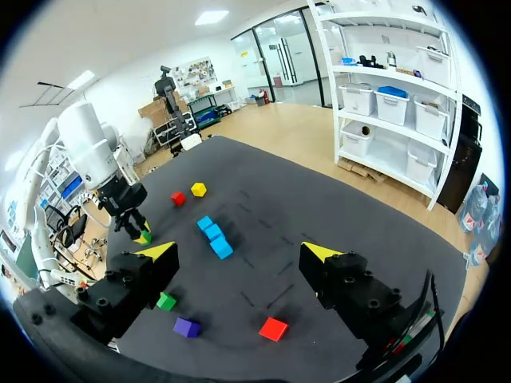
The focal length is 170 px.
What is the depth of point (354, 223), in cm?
28.9
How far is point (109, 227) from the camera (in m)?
0.508
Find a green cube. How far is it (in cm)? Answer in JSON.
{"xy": [165, 302], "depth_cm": 23.2}
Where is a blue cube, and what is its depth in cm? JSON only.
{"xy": [220, 246], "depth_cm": 30.9}
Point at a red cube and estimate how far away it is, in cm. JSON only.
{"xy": [274, 329], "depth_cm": 16.7}
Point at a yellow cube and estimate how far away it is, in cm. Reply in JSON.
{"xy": [200, 189], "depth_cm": 49.0}
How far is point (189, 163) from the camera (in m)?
0.712
